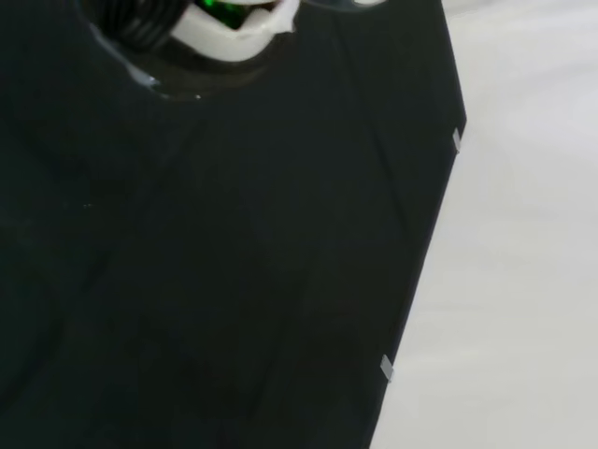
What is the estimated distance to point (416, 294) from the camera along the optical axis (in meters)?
0.831

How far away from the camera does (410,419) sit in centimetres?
73.1

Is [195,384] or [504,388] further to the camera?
[504,388]

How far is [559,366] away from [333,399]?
28.1cm

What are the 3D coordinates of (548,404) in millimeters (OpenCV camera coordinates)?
(288, 210, 674)

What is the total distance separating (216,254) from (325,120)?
8.60 inches

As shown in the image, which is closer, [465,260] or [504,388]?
[504,388]

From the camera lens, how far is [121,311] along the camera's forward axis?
37.2 centimetres

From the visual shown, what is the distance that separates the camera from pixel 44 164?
0.320 m

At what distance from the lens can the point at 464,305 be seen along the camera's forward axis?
0.790 m

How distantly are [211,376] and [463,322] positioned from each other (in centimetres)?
43.6

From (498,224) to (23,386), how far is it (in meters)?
0.695

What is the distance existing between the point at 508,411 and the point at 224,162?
1.548 ft

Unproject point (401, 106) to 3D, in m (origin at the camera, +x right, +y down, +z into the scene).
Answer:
(0.135, -0.162, 0.778)

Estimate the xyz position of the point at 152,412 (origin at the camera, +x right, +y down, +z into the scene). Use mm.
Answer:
(-103, 130, 399)

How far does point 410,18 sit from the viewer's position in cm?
79.5

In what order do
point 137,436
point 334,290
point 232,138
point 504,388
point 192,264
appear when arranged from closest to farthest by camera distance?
point 137,436 → point 192,264 → point 232,138 → point 334,290 → point 504,388

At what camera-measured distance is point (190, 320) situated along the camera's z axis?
1.404 ft

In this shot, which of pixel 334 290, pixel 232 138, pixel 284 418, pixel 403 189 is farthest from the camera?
pixel 403 189

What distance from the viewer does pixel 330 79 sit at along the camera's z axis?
60.2 centimetres

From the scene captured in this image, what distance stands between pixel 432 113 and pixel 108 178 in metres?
0.640

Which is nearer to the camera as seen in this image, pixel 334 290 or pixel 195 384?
pixel 195 384

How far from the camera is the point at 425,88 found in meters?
0.857
